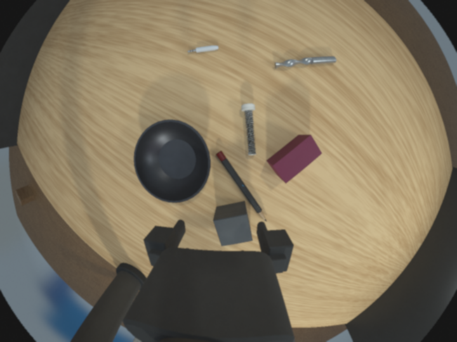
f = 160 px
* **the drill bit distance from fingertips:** 260 mm
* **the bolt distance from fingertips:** 136 mm
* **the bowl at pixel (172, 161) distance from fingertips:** 134 mm
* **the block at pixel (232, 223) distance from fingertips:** 61 mm
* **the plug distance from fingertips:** 242 mm
